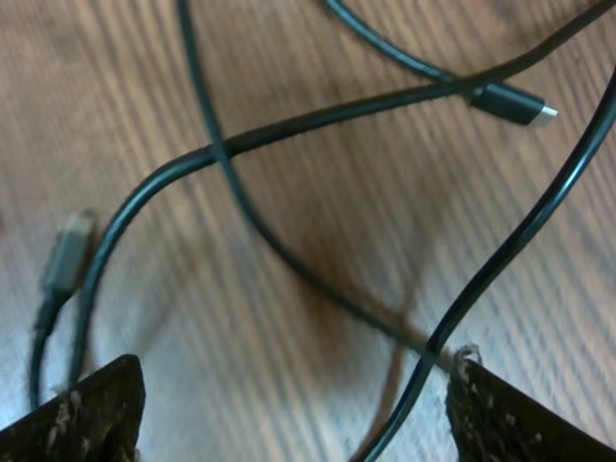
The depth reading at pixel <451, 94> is 0.160m.
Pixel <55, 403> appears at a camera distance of 0.066m.
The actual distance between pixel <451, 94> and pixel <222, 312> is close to 0.120m.
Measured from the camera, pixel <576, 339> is 0.160m away.
